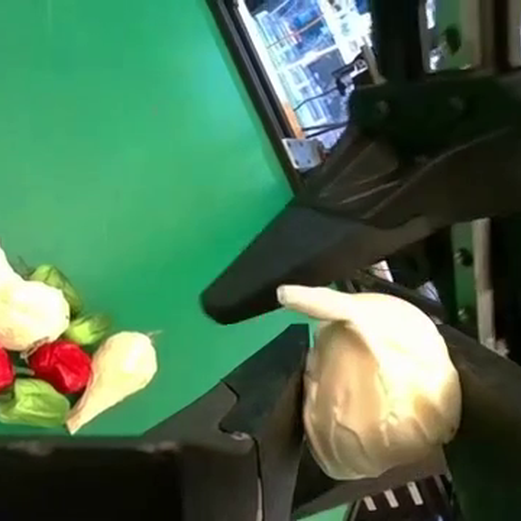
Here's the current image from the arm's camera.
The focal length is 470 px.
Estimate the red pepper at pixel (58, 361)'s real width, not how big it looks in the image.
Approximately 3.5 centimeters.
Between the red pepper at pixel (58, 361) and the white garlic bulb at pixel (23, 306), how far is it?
Roughly 4.1 centimeters in a straight line.
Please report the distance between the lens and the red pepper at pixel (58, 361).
It's about 27.3 centimeters away.
